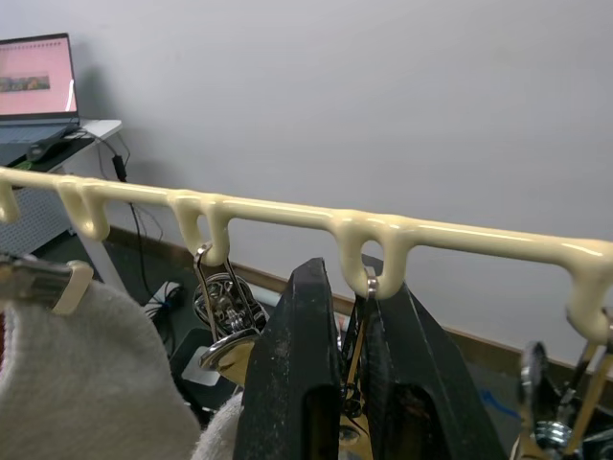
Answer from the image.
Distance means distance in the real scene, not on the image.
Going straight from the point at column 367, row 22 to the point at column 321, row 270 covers 73.2 centimetres.
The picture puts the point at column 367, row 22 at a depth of 69.3 centimetres.
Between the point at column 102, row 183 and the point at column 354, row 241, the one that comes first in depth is the point at column 354, row 241.
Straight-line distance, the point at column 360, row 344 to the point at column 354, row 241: 2.3 centimetres.
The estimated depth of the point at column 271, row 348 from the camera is 6.7 centimetres.
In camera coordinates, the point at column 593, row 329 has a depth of 6.9 centimetres.
